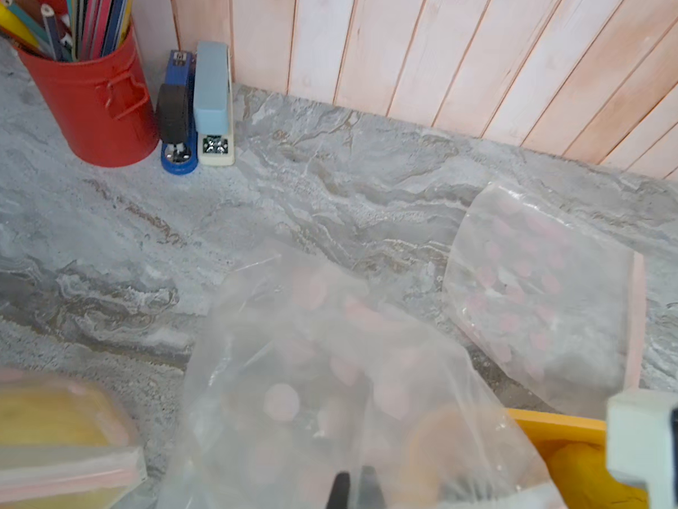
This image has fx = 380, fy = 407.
Distance between the surface at 418,205 and the bench seen at 56,252 please
Roughly 0.371 m.
For the bench seen at 56,252 and the surface at 377,85, whose distance to the camera is larger?
The surface at 377,85.
Distance of the surface at 284,183 from the lens?
Roughly 0.439 m.
